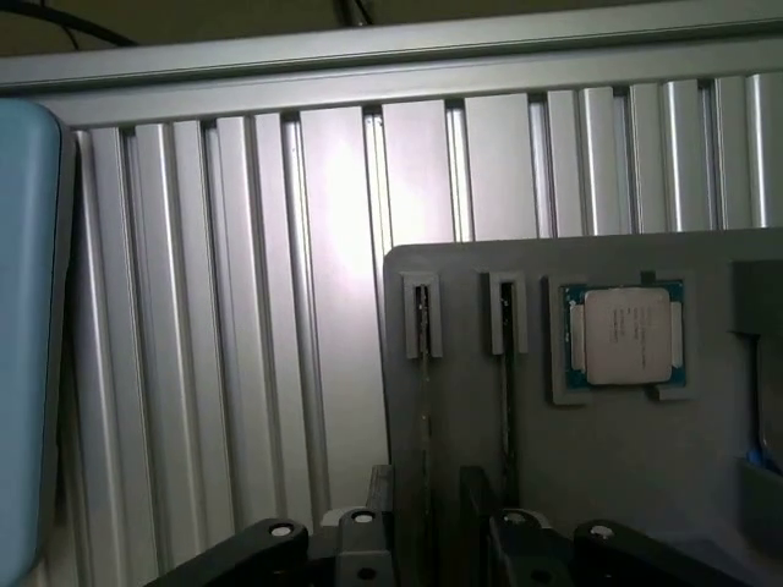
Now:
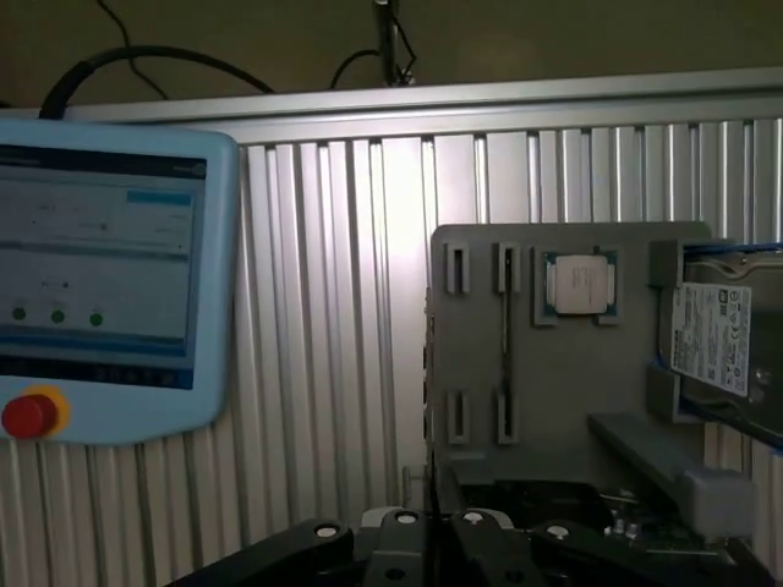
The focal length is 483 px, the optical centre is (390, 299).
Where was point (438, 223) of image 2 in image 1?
[392, 240]
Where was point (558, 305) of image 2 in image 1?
[591, 371]
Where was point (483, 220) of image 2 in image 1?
[464, 234]
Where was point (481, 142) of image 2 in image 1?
[457, 111]
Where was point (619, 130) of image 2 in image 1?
[673, 86]
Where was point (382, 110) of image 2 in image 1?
[300, 67]
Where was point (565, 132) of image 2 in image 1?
[589, 92]
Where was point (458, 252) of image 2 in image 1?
[422, 290]
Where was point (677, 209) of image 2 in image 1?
[772, 209]
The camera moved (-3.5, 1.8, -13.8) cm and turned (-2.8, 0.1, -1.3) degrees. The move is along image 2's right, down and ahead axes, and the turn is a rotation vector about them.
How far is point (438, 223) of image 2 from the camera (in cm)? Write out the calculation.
Same point in image 1: (392, 240)
Lens distortion: small
With the camera's turn undone = (392, 240) rotated by (2.8, -0.1, 1.3) degrees = (393, 216)
Disparity in x = 393 − 438 = -45 px
Pixels from centre = 393 − 390 = 3 px
Depth = (focal length × move right − pixels from centre × move ahead) ÷ disparity = (483 × (-3.5) − 3 × (-13.8)) ÷ (-45) = (-1690.5 − (-41.4)) ÷ (-45) = -1649.1 ÷ (-45) = 36.6 cm
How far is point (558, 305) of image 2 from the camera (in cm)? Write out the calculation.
Same point in image 1: (591, 371)
Lens distortion: small
With the camera's turn undone = (591, 371) rotated by (2.8, -0.1, 1.3) degrees = (587, 351)
Disparity in y = 351 − 305 = 46 px
Pixels from centre = 351 − 299 = 52 px
Depth = (focal length × move down − pixels from centre × move ahead) ÷ disparity = (483 × 1.8 − 52 × (-13.8)) ÷ 46 = (869.4 − (-717.6)) ÷ 46 = 1587 ÷ 46 = 34.5 cm
